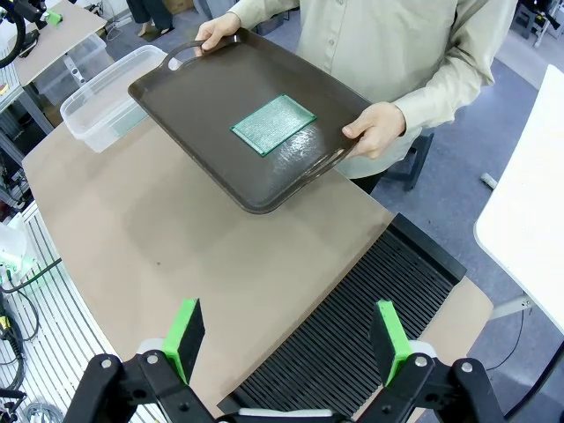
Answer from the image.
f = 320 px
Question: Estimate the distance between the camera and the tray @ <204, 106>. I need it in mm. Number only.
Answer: 542

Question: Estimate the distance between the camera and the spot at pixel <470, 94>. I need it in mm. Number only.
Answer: 499

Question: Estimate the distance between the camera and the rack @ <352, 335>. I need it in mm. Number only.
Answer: 524

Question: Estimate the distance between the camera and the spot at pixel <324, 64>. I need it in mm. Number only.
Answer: 609

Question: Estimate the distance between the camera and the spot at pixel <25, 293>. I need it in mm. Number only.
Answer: 704

